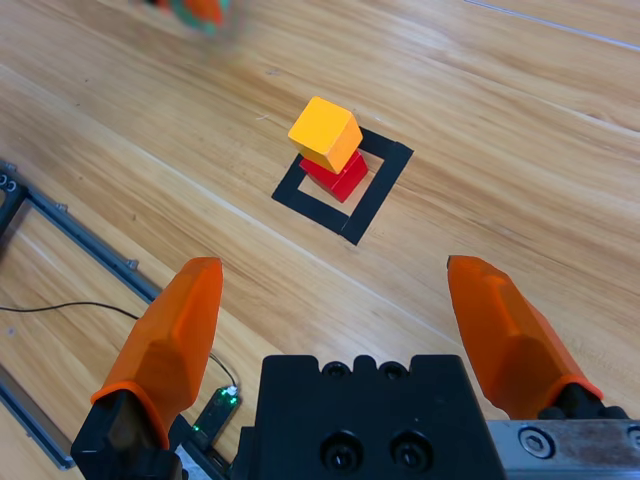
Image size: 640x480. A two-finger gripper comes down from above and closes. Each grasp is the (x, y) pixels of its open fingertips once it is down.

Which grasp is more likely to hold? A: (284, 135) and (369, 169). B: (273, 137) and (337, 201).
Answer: A

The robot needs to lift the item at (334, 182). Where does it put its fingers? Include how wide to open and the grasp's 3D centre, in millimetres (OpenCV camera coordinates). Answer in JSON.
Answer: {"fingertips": [[285, 173], [378, 115]], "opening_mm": 90, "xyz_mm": [9, -86, 326]}

